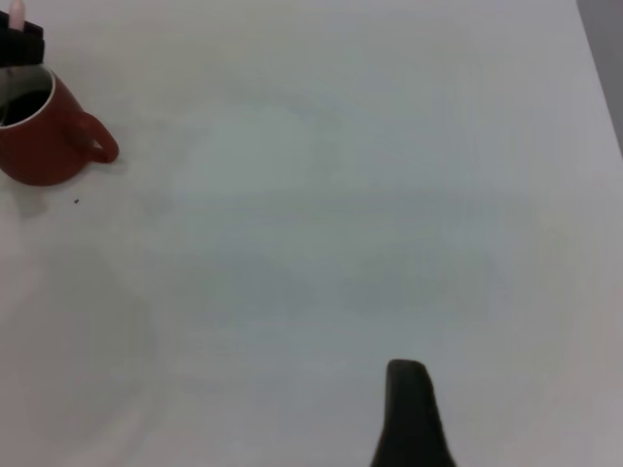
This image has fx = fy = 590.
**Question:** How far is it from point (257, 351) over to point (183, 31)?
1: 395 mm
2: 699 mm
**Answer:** 1

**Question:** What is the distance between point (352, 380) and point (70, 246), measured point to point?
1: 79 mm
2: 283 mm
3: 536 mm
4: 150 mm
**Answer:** 2

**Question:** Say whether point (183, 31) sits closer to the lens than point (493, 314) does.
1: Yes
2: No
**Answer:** 2

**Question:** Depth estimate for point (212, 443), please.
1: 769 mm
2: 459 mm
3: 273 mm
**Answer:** 2

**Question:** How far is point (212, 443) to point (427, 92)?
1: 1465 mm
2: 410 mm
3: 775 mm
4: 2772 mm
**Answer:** 2

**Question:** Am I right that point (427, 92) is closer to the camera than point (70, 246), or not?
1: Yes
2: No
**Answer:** 2

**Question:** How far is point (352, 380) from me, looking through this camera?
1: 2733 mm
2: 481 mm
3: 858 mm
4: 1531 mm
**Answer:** 2

